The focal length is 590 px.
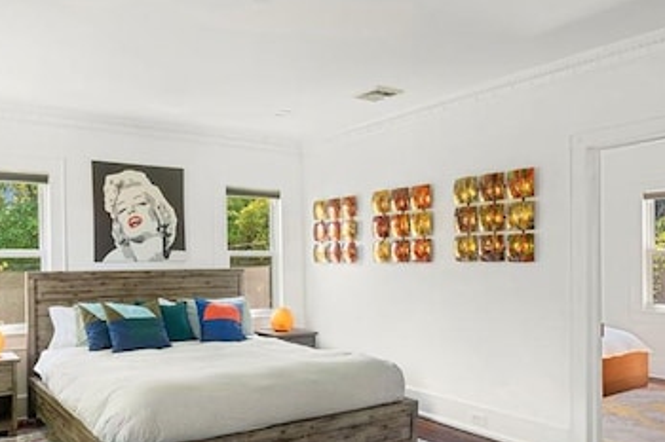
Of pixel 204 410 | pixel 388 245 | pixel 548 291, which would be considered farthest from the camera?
pixel 388 245

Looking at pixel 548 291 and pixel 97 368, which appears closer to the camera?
pixel 97 368

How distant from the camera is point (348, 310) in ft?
19.7

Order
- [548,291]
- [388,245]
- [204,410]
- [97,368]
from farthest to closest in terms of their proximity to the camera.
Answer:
[388,245], [548,291], [97,368], [204,410]

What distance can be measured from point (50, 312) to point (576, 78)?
4318 mm

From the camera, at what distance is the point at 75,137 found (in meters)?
5.08

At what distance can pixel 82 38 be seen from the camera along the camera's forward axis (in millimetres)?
3404

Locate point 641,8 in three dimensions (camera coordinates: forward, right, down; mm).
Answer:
(3513, 1599, -1111)

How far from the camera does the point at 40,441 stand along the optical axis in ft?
13.2

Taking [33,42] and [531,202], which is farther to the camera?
[531,202]

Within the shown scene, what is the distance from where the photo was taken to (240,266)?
6.24 m

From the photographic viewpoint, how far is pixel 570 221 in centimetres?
425

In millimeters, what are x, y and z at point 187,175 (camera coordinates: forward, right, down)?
(5776, -1460, -450)

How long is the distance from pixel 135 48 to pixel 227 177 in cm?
256

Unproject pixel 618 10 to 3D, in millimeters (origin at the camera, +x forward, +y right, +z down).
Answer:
(3524, 1492, -1111)

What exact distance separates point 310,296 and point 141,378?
11.3 feet

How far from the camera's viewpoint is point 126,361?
3809 mm

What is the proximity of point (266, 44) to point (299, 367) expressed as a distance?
2.00m

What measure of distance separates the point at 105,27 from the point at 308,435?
265 centimetres

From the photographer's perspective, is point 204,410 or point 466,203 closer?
point 204,410

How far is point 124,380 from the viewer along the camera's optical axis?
10.5 ft

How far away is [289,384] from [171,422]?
31.2 inches

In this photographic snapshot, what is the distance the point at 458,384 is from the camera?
4.90m
